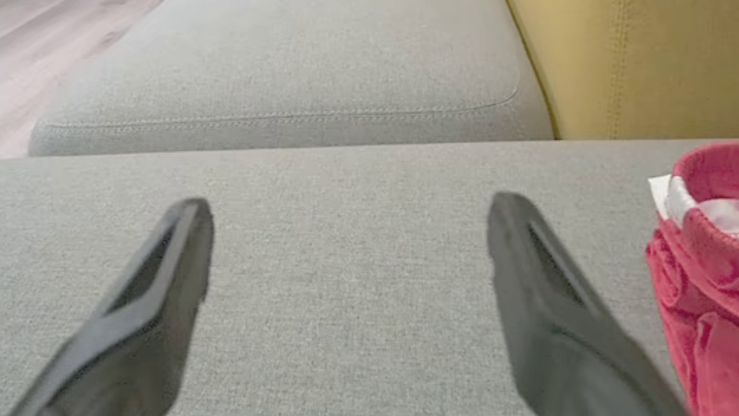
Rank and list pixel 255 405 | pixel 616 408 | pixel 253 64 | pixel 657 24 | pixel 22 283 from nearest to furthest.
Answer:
pixel 616 408 → pixel 255 405 → pixel 22 283 → pixel 657 24 → pixel 253 64

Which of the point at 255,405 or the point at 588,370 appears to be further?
the point at 255,405

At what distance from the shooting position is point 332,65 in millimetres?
715

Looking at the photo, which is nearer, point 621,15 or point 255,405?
point 255,405

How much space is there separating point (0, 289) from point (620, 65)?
0.500 metres

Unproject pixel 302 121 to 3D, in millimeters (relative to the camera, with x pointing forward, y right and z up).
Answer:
(665, -66, 86)

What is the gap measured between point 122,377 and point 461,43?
2.373 ft

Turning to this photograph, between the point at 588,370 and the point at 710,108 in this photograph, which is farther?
the point at 710,108

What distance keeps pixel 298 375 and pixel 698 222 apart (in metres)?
0.172

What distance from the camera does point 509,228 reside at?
101 mm

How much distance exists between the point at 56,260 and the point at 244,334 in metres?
0.143

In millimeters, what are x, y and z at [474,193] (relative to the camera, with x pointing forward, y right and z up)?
(426, 65, 10)

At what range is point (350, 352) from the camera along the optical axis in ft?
1.015

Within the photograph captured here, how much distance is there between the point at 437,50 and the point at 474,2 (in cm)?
20.9

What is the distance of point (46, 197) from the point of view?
0.470m

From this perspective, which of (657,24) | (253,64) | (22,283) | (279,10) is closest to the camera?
(22,283)

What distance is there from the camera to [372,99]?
0.669 meters

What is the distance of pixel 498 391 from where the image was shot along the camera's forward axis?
286mm

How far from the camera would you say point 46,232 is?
42.1cm

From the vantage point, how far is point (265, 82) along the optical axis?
70.1 cm

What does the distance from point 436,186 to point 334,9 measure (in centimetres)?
47.4

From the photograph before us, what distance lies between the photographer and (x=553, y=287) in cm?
8.9

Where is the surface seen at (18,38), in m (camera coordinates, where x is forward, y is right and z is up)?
(2.255, -1.205, 0.583)
